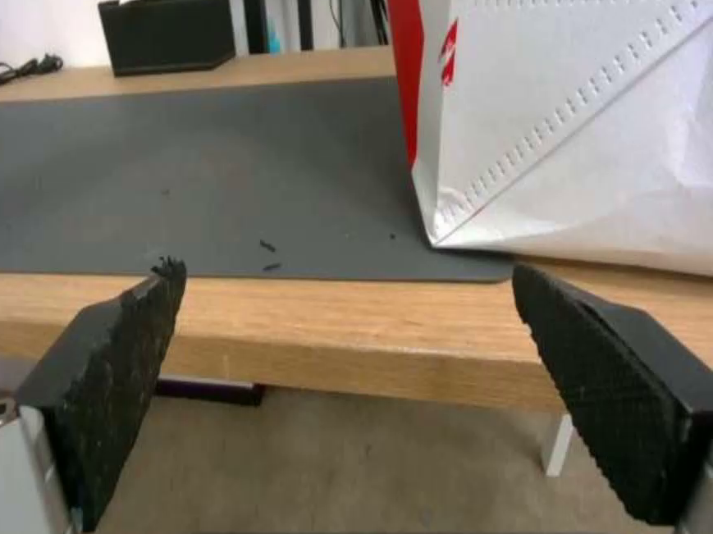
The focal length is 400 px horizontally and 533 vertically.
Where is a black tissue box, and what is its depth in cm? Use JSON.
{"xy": [180, 31], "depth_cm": 69.0}
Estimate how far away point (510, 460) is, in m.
1.047
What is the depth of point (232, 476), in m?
1.103
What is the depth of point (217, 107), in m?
0.525
